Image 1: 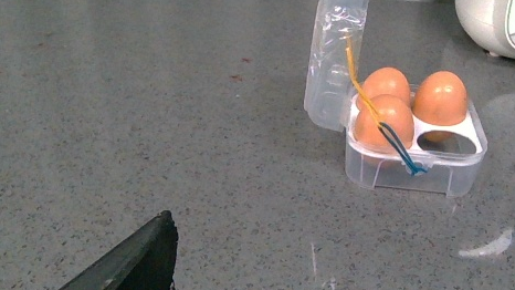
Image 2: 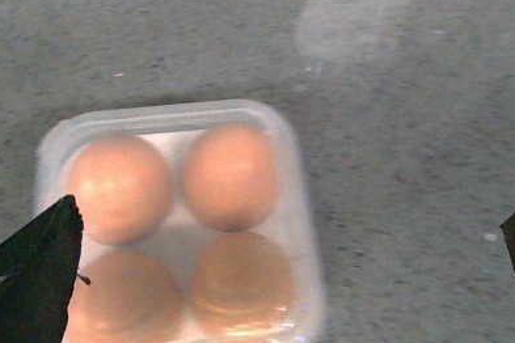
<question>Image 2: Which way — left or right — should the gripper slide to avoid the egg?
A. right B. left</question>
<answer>A</answer>
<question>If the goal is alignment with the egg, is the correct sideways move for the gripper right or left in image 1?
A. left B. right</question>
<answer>B</answer>
